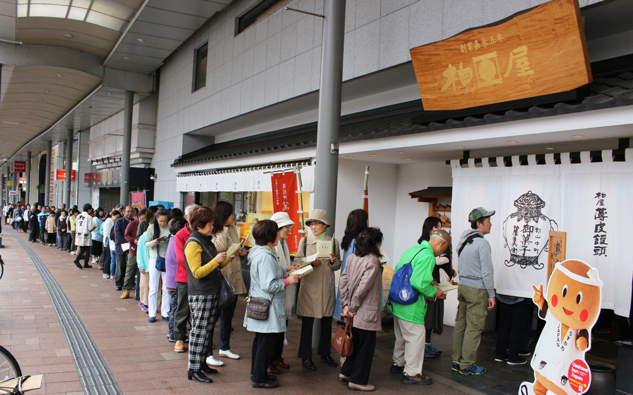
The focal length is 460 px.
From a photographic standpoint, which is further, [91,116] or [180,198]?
[91,116]

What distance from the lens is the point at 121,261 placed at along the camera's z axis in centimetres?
1041

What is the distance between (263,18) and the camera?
38.2ft

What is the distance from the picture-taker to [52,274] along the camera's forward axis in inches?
478

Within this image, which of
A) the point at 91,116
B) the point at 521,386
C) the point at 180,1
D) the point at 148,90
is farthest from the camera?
the point at 91,116

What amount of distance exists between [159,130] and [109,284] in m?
8.88

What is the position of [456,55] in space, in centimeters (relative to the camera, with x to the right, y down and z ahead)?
(182, -185, 597)

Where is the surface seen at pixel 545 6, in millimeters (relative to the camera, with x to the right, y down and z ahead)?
(2402, -2000, 4793)

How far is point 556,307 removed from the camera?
422cm

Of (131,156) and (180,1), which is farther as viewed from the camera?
(131,156)

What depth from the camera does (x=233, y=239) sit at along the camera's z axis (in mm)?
6770

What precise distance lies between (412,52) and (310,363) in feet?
14.4

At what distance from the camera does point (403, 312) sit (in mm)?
5363

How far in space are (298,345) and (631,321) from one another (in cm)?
423

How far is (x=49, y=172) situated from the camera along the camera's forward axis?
35.0 metres

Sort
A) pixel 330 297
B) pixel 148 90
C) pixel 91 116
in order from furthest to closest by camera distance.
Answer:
pixel 91 116 → pixel 148 90 → pixel 330 297

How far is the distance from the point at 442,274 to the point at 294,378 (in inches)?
95.4

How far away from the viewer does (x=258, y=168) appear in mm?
11086

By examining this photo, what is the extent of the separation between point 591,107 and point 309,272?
139 inches

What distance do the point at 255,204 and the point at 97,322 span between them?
227 inches

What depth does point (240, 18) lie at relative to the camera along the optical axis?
1306 cm

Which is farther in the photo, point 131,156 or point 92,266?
point 131,156

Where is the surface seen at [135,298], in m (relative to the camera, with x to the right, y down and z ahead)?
(-3.80, 2.12, 9.56)
